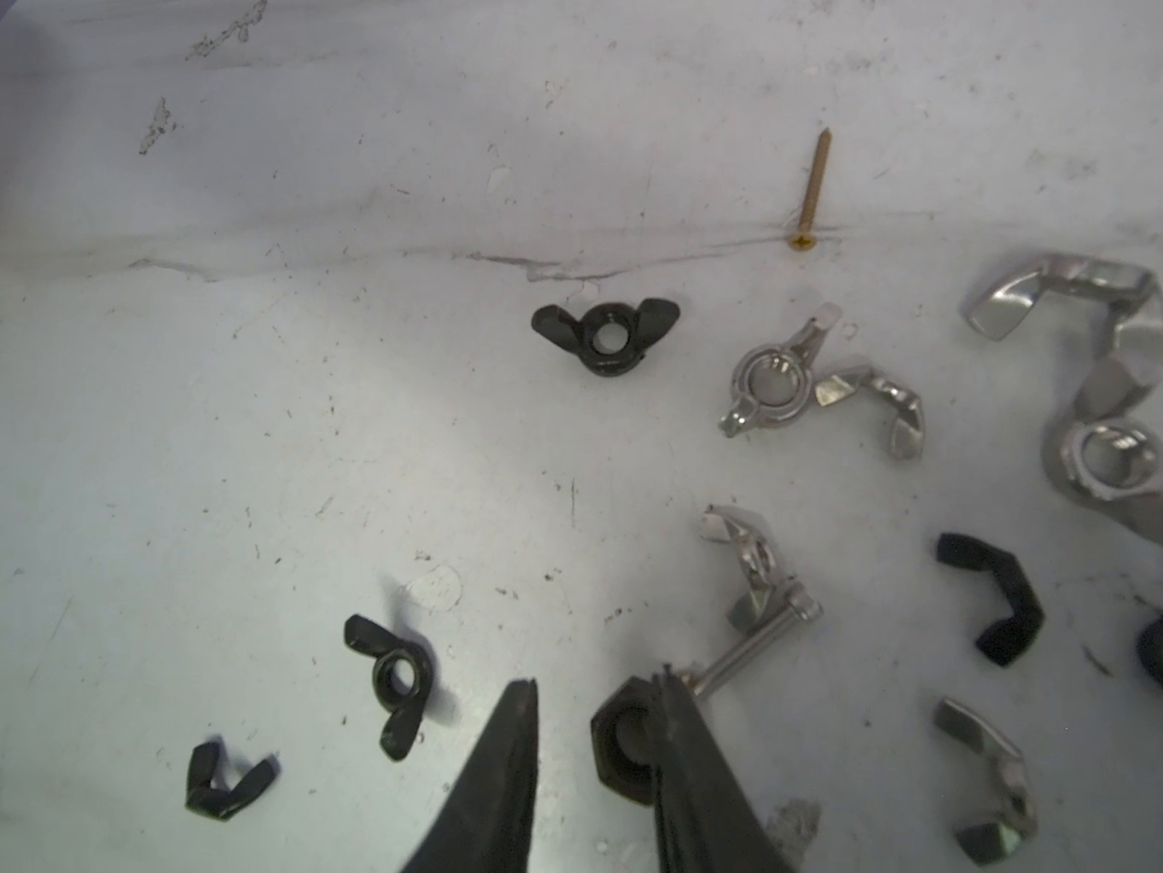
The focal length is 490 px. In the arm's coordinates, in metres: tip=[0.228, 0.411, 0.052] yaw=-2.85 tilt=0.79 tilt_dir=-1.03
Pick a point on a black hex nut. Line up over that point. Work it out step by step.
Black hex nut: at (617, 746)
Spot straight below the gripper: (615, 672)
Offset right in the picture ≈ 0.002 m
Offset up in the picture ≈ -0.014 m
Picture right, in the arm's axes = (cos(yaw), sin(yaw)) = (cos(-2.85), sin(-2.85)) = (-0.958, -0.287)
Picture up, in the arm's axes = (-sin(yaw), cos(yaw)) = (0.287, -0.958)
Move = offset right · picture right + offset up · picture up = 0.002 · (-0.958, -0.287) + (-0.014) · (0.287, -0.958) = (-0.006, 0.013) m
New position = tip + move = (0.228, 0.411) + (-0.006, 0.013) = (0.222, 0.424) m
Distance to move = √((-0.006)² + 0.013²) = 0.014 m
Lined up already (within 0.02 m)? 0.014 < 0.02, so yes
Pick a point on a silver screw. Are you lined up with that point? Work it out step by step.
Silver screw: at (751, 642)
Spot straight below the gripper: (615, 672)
Offset right in the picture ≈ 0.035 m
Offset up in the picture ≈ 0.007 m
Picture right, in the arm's axes = (cos(yaw), sin(yaw)) = (cos(-2.85), sin(-2.85)) = (-0.958, -0.287)
Picture up, in the arm's axes = (-sin(yaw), cos(yaw)) = (0.287, -0.958)
Move = offset right · picture right + offset up · picture up = 0.035 · (-0.958, -0.287) + 0.007 · (0.287, -0.958) = (-0.032, -0.017) m
New position = tip + move = (0.228, 0.411) + (-0.032, -0.017) = (0.196, 0.394) m
Distance to move = √((-0.032)² + (-0.017)²) = 0.036 m
Lined up (within 0.02 m)? 0.036 ≥ 0.02, so no
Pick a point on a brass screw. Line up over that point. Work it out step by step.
Brass screw: at (810, 189)
Spot straight below the gripper: (615, 672)
Offset right in the picture ≈ 0.062 m
Offset up in the picture ≈ 0.123 m
Picture right, in the arm's axes = (cos(yaw), sin(yaw)) = (cos(-2.85), sin(-2.85)) = (-0.958, -0.287)
Picture up, in the arm's axes = (-sin(yaw), cos(yaw)) = (0.287, -0.958)
Move = offset right · picture right + offset up · picture up = 0.062 · (-0.958, -0.287) + 0.123 · (0.287, -0.958) = (-0.024, -0.136) m
New position = tip + move = (0.228, 0.411) + (-0.024, -0.136) = (0.204, 0.275) m
Distance to move = √((-0.024)² + (-0.136)²) = 0.138 m
Lined up already (within 0.02 m)? 0.138 ≥ 0.02, so no
